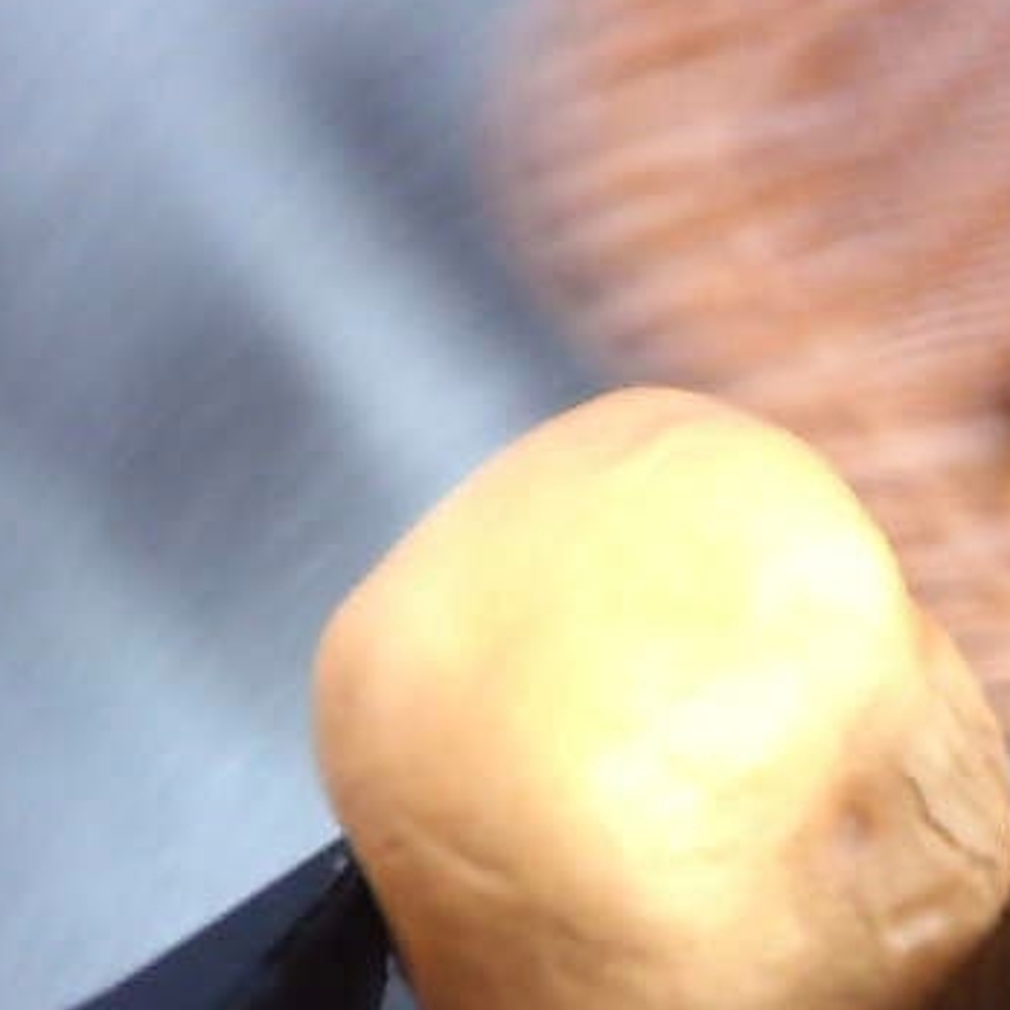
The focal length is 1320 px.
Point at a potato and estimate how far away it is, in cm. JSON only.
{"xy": [665, 766], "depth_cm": 8.7}
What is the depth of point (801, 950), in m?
0.093
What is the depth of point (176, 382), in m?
0.290
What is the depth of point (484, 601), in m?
0.093
